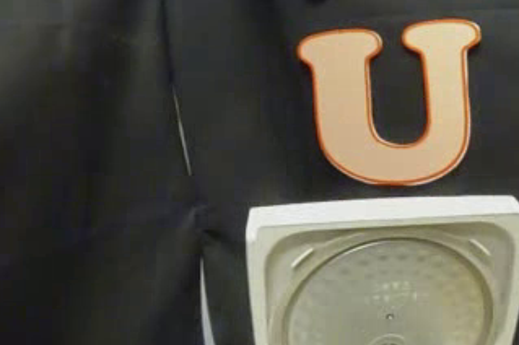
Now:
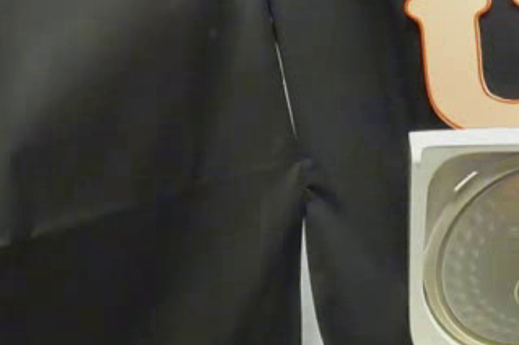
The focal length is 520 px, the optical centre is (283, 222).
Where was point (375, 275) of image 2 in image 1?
hidden
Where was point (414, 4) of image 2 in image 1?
[306, 47]
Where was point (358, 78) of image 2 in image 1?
[252, 123]
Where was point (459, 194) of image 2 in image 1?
[298, 270]
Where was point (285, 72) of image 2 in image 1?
[181, 115]
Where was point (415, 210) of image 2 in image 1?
[254, 287]
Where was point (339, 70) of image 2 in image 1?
[232, 114]
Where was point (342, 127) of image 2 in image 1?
[236, 171]
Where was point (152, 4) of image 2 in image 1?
[42, 54]
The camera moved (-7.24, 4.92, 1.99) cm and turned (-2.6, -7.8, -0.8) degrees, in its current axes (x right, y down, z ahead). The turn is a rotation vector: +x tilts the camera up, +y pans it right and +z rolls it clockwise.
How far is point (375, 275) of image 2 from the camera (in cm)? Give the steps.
Same point in image 1: hidden, so can't triangulate
Depth by eye ≈ 108.0 cm
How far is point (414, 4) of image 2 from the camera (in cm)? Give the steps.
Same point in image 1: (306, 47)
Lens distortion: too large to triangulate
Depth by eye ≈ 87.9 cm
